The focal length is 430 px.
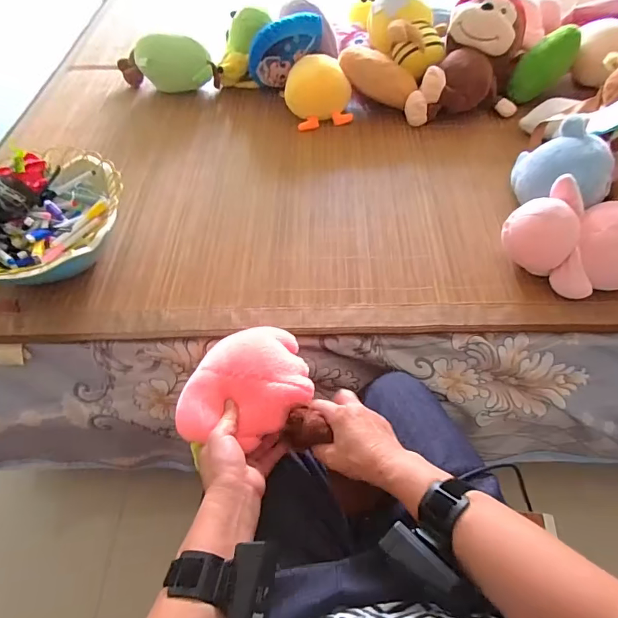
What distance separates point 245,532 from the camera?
1.294 feet

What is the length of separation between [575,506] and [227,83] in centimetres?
176.0

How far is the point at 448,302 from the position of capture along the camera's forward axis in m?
0.679

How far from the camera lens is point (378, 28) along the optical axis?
1.061 m

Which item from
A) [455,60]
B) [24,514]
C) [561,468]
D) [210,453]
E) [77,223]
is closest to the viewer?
[210,453]

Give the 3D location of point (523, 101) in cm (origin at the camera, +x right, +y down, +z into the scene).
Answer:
(52.3, -49.8, 105.9)

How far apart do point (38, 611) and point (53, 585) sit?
67 millimetres

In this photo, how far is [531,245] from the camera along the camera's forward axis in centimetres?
67.0

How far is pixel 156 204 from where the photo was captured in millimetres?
866

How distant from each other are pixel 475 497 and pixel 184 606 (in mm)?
260

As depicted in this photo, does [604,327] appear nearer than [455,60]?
Yes

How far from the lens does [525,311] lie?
66.5 centimetres

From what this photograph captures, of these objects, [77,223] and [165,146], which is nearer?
[77,223]

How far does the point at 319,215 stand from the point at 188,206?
254 millimetres

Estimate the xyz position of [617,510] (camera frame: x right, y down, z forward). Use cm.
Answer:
(103.3, 67.6, 132.6)

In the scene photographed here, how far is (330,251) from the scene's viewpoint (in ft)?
2.491

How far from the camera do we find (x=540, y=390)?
2.208ft

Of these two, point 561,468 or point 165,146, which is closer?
point 165,146

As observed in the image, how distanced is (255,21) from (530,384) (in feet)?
3.240

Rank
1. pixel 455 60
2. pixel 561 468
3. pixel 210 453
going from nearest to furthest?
pixel 210 453 < pixel 455 60 < pixel 561 468

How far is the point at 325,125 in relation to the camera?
1027 millimetres

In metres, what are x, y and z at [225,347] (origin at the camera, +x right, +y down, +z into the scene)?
(-0.105, 0.051, 0.544)

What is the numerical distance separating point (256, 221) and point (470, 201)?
41.3 cm
